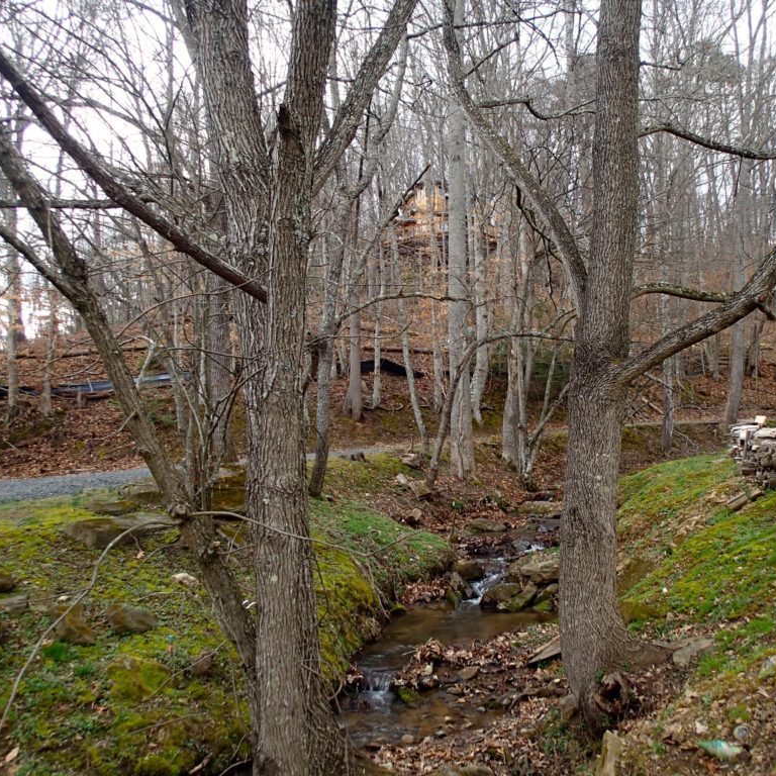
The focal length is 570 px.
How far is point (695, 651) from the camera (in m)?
4.777
